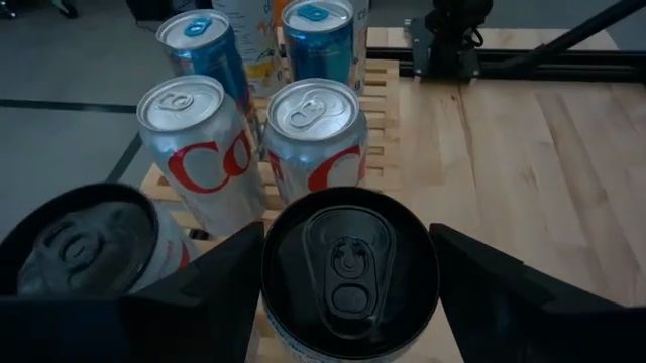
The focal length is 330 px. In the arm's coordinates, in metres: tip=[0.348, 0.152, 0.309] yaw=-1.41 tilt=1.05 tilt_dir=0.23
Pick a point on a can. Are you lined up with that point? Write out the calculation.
Can: pixel (351, 272)
Where the gripper would land if lowered straight down: (355, 241)
Offset right in the image ~ -0.001 m
Offset up in the image ~ -0.014 m
Image right, in the arm's axes = (cos(yaw), sin(yaw)) = (cos(-1.41), sin(-1.41)) = (0.160, -0.987)
Image up, in the arm's axes = (-sin(yaw), cos(yaw)) = (0.987, 0.160)
Move = offset right * image right + offset up * image up = -0.001 * (0.160, -0.987) + (-0.014) * (0.987, 0.160) = (-0.014, -0.001) m
Goal = tip + move = (0.348, 0.152) + (-0.014, -0.001) = (0.334, 0.151) m
Distance to move = sqrt((-0.014)**2 + (-0.001)**2) = 0.014 m
Lined up (within 0.02 m)? 0.014 < 0.02, so yes
